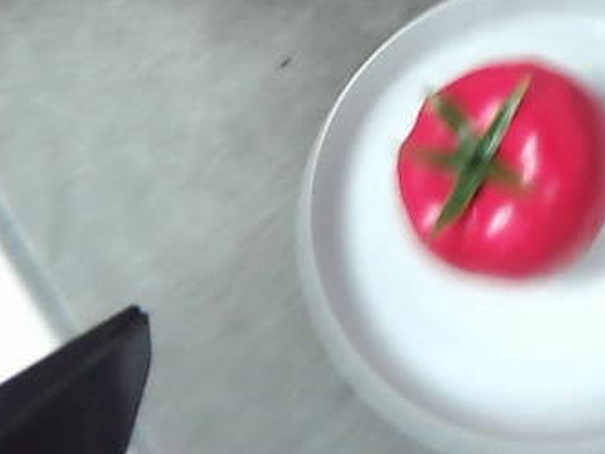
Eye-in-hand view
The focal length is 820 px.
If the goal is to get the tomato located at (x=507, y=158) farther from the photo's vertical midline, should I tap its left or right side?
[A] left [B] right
A
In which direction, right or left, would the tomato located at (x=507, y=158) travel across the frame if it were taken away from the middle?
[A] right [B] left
A
